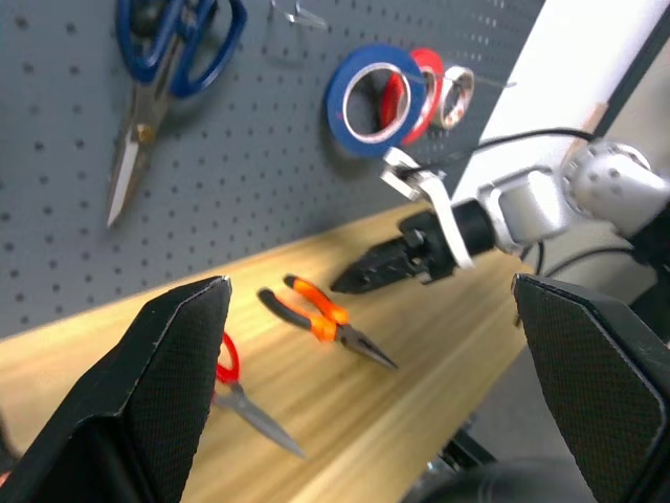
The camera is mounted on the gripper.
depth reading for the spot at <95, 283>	35.7 centimeters
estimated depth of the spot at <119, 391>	6.0 centimeters
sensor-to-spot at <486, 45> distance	58.1 centimeters
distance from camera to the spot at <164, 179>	34.5 centimeters
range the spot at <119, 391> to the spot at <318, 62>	39.1 centimeters
